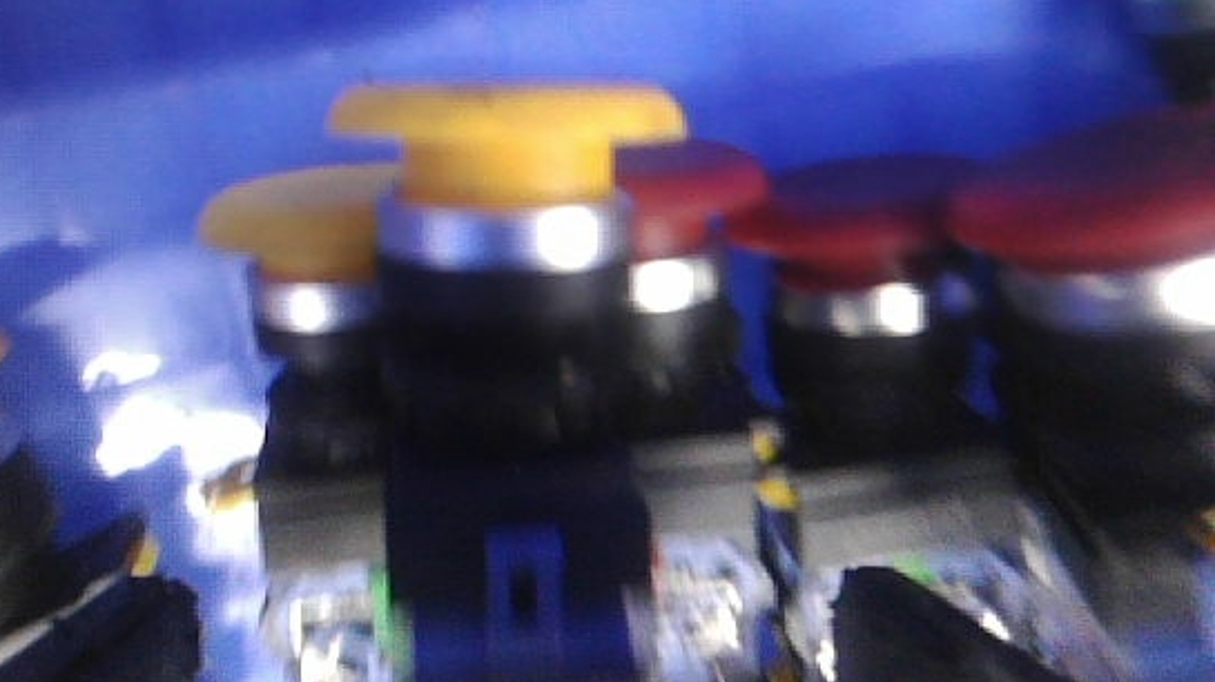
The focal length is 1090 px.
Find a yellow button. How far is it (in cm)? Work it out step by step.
Position in the image: (484, 148)
Opposite edges: (507, 88), (507, 208)
Apparent size = 208 − 88 = 120 px
Physical size ≈ 1.4 cm
Depth = focal length × physical size ÷ apparent size = 1090 × 1.4 ÷ 120 = 12.7 cm
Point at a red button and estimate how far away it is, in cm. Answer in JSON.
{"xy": [683, 186], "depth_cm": 14.3}
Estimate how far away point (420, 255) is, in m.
0.134
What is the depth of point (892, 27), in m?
0.169
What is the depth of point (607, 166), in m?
0.134
